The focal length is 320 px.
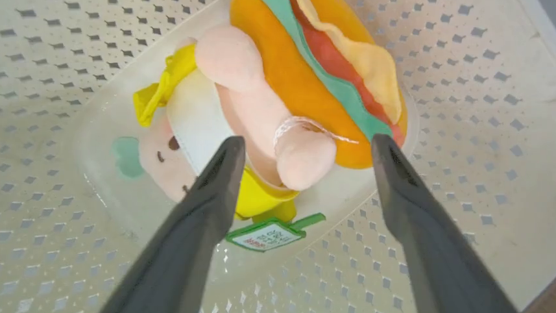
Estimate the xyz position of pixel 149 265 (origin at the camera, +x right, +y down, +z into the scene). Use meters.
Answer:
(-0.026, 0.022, 0.070)

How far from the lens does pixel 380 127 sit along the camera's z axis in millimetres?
163

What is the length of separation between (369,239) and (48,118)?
0.23 m

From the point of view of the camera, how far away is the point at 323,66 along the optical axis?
0.519 ft

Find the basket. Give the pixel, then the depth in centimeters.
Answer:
(486,63), 13.8 centimeters

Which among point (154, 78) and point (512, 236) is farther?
point (154, 78)

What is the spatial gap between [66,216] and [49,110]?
0.241 feet

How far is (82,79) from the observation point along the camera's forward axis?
0.22 meters

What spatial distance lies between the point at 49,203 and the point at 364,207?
0.22 m

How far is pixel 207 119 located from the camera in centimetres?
17.4

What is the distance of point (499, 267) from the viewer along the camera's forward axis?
131 mm

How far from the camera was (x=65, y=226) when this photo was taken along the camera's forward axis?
232mm

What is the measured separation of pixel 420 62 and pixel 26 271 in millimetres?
261

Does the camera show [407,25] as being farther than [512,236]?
Yes

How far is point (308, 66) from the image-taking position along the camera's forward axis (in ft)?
0.53

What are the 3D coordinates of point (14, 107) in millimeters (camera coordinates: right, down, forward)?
(-157, -30, 201)

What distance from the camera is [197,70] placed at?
174 millimetres

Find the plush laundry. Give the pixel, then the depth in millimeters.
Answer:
(292, 76), 164 millimeters

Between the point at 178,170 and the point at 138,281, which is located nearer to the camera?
the point at 138,281
